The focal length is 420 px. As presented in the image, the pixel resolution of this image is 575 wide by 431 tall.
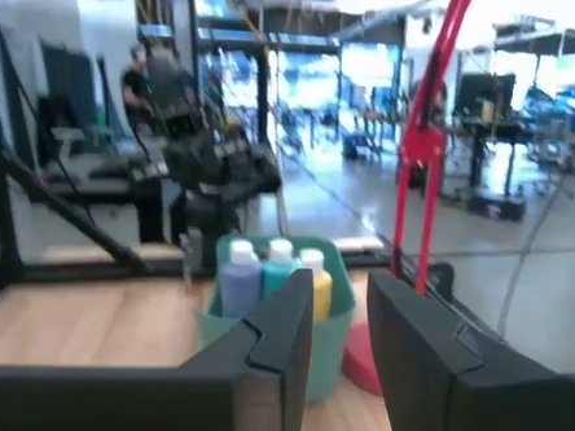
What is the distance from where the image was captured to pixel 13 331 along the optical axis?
24.60 inches

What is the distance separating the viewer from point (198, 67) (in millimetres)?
1230

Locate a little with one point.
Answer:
[338, 312]

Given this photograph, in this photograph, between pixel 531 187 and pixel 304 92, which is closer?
pixel 531 187

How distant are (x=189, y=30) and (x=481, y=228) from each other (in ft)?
11.30

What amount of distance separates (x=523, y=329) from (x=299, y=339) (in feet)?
8.29

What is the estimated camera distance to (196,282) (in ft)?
2.59

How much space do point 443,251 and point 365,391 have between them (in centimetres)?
297.7

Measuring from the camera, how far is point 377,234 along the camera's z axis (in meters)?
3.59

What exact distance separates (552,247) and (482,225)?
65.7cm

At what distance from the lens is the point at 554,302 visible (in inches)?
96.96

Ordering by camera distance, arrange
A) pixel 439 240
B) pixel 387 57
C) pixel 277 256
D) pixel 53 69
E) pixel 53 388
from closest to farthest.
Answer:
pixel 53 388 < pixel 277 256 < pixel 439 240 < pixel 53 69 < pixel 387 57

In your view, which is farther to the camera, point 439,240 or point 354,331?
point 439,240

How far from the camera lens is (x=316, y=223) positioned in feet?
12.72

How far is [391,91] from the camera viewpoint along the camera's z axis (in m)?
5.78

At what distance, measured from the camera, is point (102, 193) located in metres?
1.24

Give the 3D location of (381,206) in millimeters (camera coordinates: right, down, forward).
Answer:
(1003, -96, 4430)

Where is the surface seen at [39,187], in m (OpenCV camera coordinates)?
(-0.420, -0.048, 0.731)
